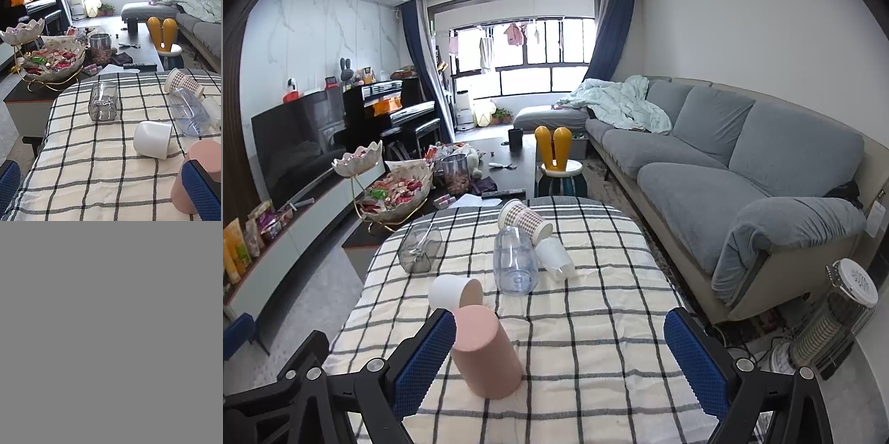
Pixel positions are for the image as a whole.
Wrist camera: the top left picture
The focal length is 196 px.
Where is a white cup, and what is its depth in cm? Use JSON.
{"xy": [153, 140], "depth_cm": 32.6}
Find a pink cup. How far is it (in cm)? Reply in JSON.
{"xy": [210, 156], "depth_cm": 21.6}
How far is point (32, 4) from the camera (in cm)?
221.3
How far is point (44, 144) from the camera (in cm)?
42.7
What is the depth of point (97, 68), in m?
0.881
